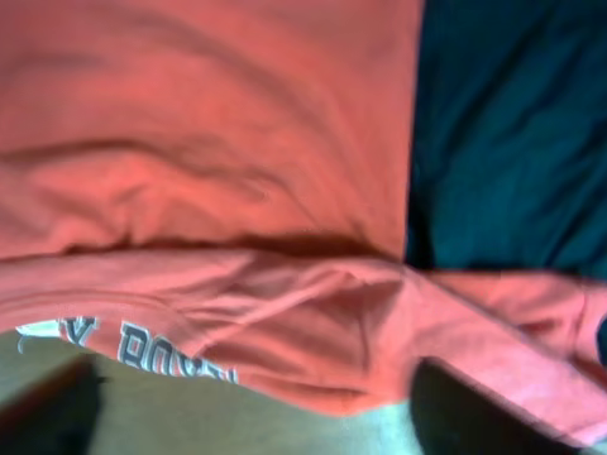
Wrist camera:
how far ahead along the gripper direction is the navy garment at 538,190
200 mm
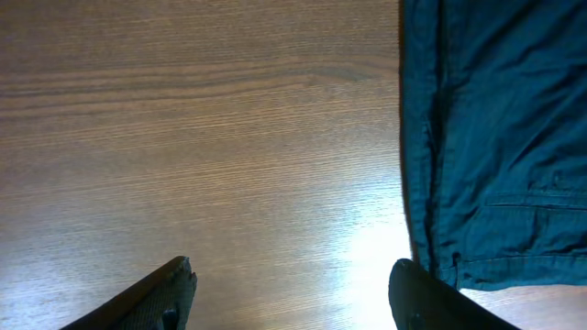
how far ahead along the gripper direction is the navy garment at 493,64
221 mm
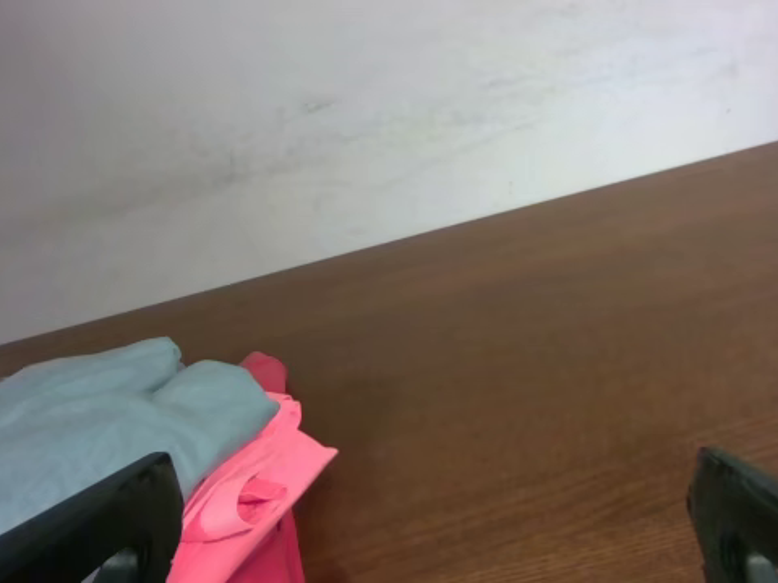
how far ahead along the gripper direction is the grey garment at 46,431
113 mm
